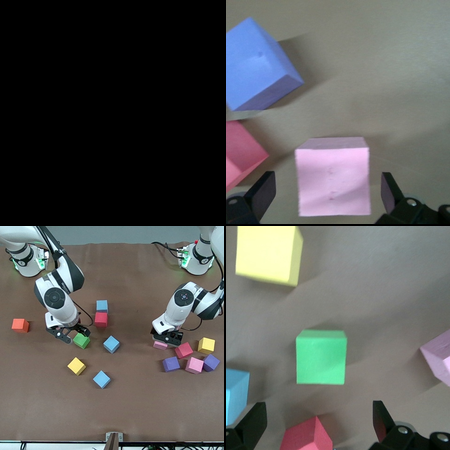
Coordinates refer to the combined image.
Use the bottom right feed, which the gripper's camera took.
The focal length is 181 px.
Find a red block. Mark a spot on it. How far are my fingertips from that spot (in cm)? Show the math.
Where the fingertips would meet: pixel (319, 404), depth ≈ 16.4 cm
Red block: pixel (307, 434), depth ≈ 26.8 cm
Forward = object depth − fingertip depth = 26.8 − 16.4 = 10.4 cm
Right of the fingertips ≈ -2.5 cm
Down from the fingertips ≈ 8.3 cm
Straight-line distance = √(forward² + right² + down²) = √(10.4² + (-2.5)² + 8.3²) = 13.5 cm
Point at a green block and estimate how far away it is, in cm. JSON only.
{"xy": [320, 356], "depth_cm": 22.2}
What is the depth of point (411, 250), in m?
0.256
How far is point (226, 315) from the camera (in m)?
0.268
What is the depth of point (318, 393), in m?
0.298
